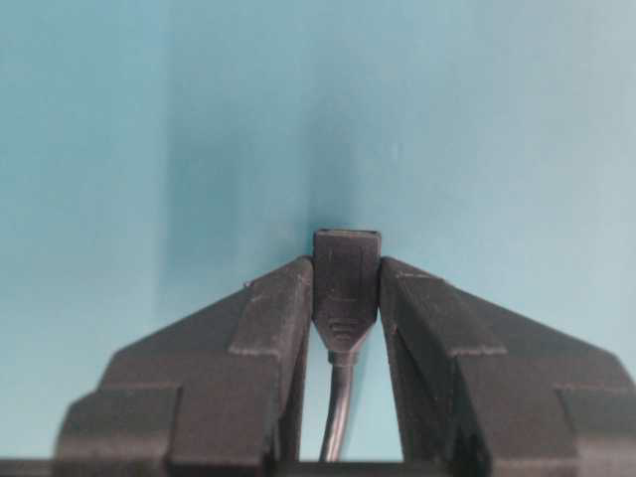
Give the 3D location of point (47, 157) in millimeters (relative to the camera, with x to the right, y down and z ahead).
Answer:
(-71, -21, 171)

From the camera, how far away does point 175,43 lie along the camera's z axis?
0.17 metres

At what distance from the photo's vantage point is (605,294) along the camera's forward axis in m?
0.17

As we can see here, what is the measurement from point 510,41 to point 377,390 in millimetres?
101

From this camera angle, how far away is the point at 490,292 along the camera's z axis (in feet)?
0.57

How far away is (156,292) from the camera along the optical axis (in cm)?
17.7

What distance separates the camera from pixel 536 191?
0.558ft

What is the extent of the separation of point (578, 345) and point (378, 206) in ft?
0.30

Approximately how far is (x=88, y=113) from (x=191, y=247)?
45 mm

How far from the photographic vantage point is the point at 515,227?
172 millimetres

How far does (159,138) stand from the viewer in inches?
6.69

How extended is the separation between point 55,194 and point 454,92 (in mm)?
111

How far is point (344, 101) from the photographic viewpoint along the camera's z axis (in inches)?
6.63

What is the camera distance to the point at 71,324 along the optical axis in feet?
0.59

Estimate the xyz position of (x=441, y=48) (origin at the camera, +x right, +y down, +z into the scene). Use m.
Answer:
(0.035, -0.049, 0.166)

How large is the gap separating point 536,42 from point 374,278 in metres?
0.07

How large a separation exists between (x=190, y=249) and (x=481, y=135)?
85mm

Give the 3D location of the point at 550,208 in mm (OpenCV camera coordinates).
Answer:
(65, -7, 171)
